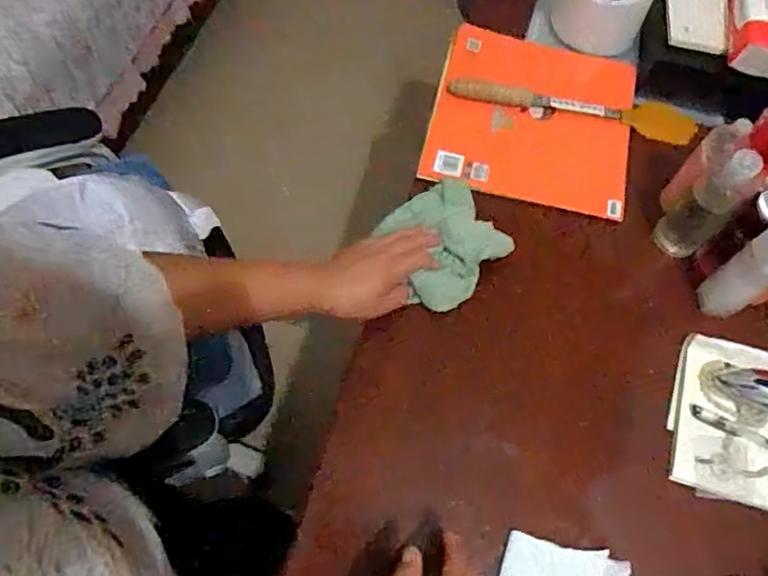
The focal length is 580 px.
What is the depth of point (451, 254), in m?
0.639
